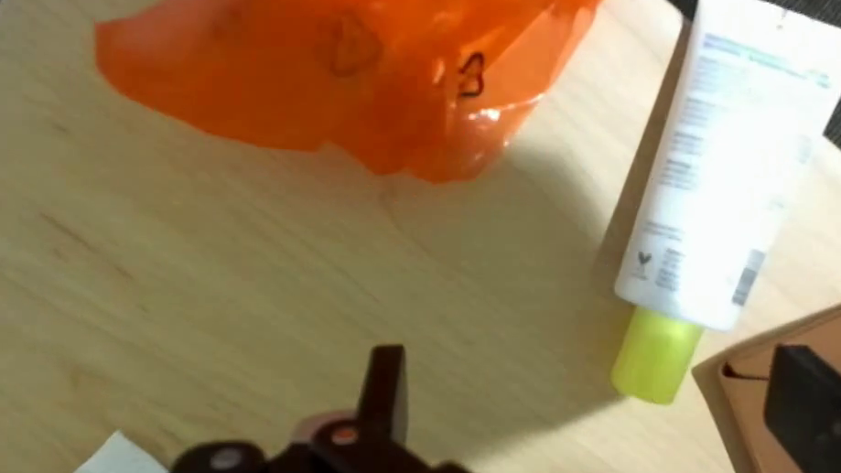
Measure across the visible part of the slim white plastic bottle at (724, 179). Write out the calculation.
True size ≈ 12.4 cm
Edges: (645, 398), (786, 11)
Size in the image = sqrt((786 - 645)^2 + (398 - 11)^2) = 412 px
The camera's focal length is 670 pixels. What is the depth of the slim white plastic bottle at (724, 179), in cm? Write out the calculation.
Distance from the camera = focal length * true size / size in the image = 670 * 12.4 / 412 = 20.2 cm
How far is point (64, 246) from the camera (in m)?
0.24
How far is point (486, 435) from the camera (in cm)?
24.8
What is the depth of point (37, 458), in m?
0.26
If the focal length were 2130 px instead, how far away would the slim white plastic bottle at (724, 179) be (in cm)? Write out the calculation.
Distance from the camera = focal length * true size / size in the image = 2130 * 12.4 / 412 = 64.1 cm
